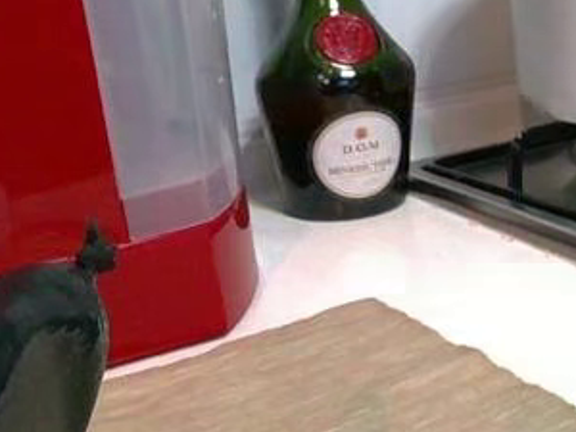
Prompt: Which is closest to the camera between point column 233, row 148 and point column 6, row 283? Return JSON.
Response: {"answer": "point column 6, row 283"}

Prompt: Tell me the distance from the camera to point column 383, row 383. (in inches) Return JSON.
Response: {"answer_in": 11.6}

Prompt: From the camera, how far is point column 20, row 43? (in inches) Return JSON.
Response: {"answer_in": 11.6}

